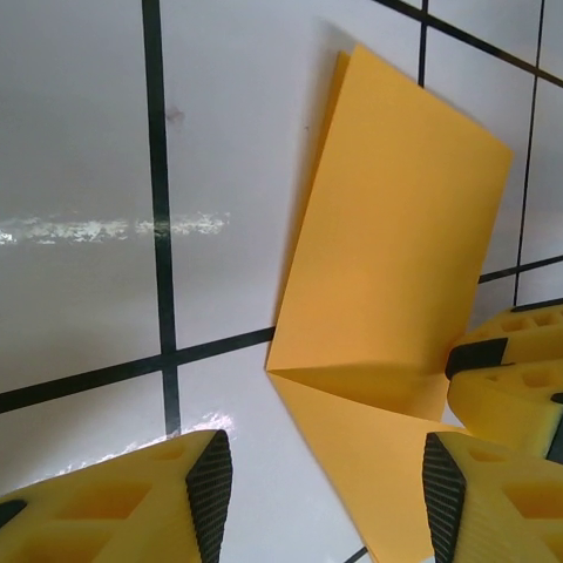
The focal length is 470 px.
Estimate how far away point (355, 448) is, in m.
0.168
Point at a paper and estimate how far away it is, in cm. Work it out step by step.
Pixel: (409, 176)
Edges: (341, 497), (424, 90)
Span in the image = √((424 − 341)² + (497 − 90)²) = 415 px
Actual span ≈ 14.8 cm
Depth = focal length × actual span / span in the image = 470 × 14.8 / 415 = 16.8 cm
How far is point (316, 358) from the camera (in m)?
0.146
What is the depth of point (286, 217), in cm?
13.1
